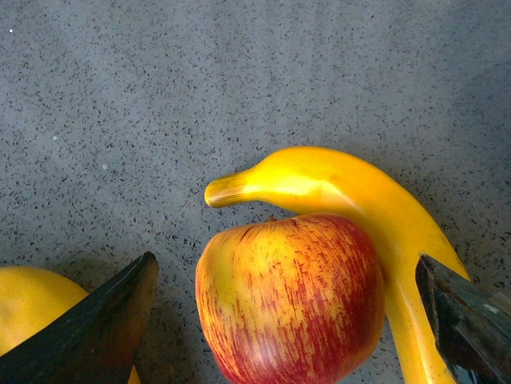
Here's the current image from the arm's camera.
How far must the jaws travel forward to reach the level of the banana at pixel <299, 179>? Round it.
=> I'd say 3 inches.
quick check: the banana at pixel <299, 179> left or right of the tool tip
=> Right, no doubt.
What depth would a depth sensor at the camera report for the apple at pixel <290, 288>? Round it.
=> The depth is 4 inches.
